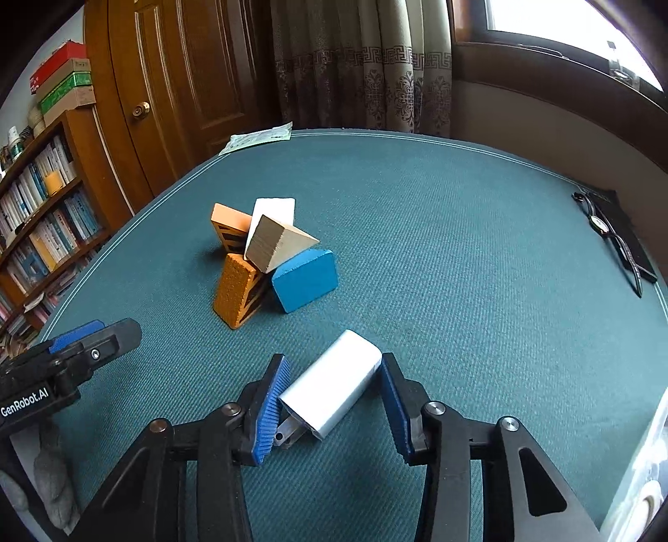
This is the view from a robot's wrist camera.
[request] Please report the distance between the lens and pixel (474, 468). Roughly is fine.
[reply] 9 cm, roughly.
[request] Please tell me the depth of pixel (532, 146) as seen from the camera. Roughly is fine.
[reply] Pixel (532, 146) sits about 35 cm away.
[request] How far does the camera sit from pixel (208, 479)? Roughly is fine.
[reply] Maybe 4 cm.
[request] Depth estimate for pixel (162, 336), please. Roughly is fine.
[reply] Around 16 cm.
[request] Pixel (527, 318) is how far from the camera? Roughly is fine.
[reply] Roughly 13 cm.
